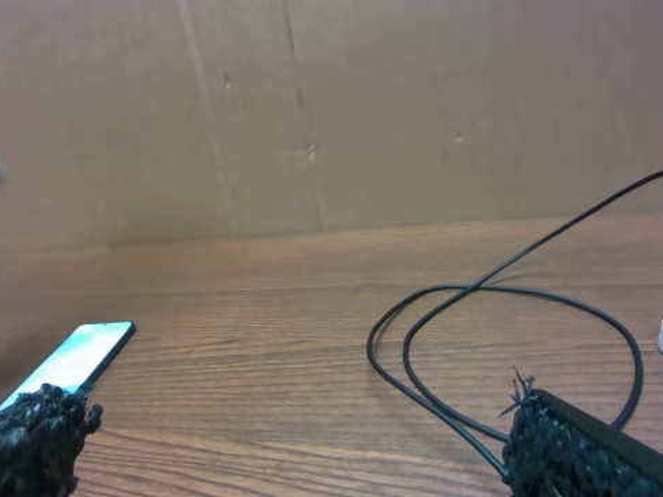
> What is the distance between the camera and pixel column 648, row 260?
Roughly 46.0cm.
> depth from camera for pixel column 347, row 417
33.4cm from the camera.
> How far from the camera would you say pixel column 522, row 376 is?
Its depth is about 34.6cm.
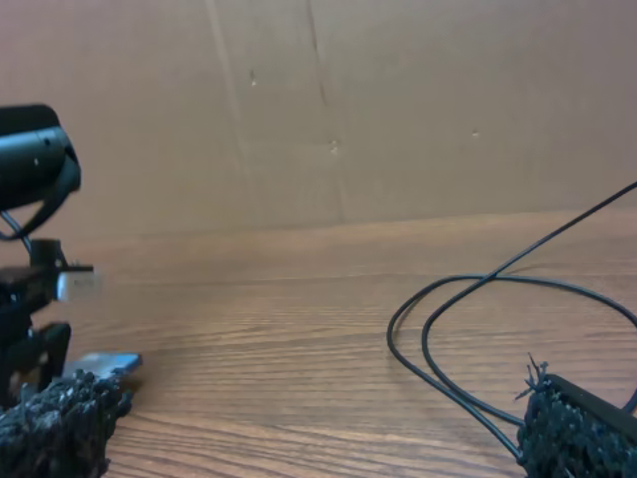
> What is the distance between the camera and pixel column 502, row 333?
Roughly 36.9cm.
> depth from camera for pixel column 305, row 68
57.7cm from the camera.
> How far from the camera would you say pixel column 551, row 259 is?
Its depth is about 45.8cm.
